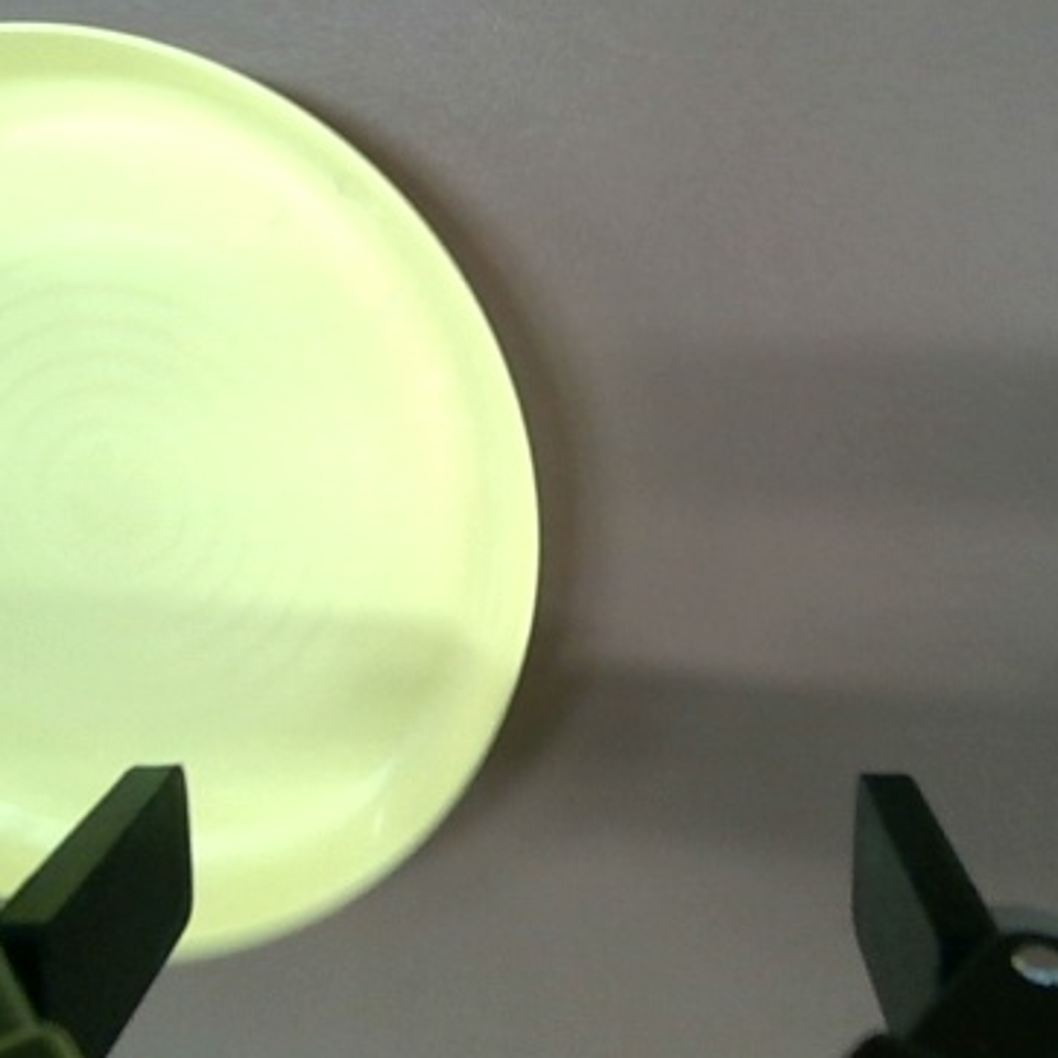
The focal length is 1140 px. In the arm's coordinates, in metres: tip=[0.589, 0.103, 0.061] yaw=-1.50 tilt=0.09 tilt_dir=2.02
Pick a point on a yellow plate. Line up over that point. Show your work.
Yellow plate: at (97, 451)
Going straight down, the gripper lands at: (578, 639)
Error right in the image ~ -0.096 m
Error up in the image ~ 0.039 m
Image right, in the arm's axes = (cos(yaw), sin(yaw)) = (cos(-1.50), sin(-1.50)) = (0.071, -0.997)
Image up, in the arm's axes = (-sin(yaw), cos(yaw)) = (0.997, 0.071)
Move = error right * image right + error up * image up = -0.096 * (0.071, -0.997) + 0.039 * (0.997, 0.071) = (0.032, 0.098) m
Target = tip + move = (0.589, 0.103) + (0.032, 0.098) = (0.621, 0.201) m
Distance to move = sqrt(0.032**2 + 0.098**2) = 0.103 m
Lined up already (within 0.02 m)? 0.103 >= 0.02, so no
